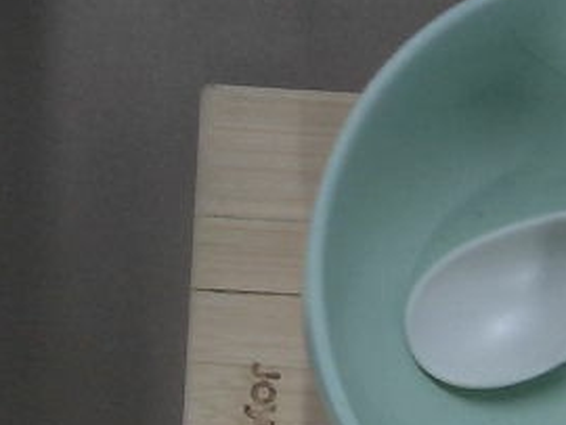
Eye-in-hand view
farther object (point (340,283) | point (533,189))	Point (533,189)
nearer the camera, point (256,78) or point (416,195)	Point (416,195)
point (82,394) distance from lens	0.307 m
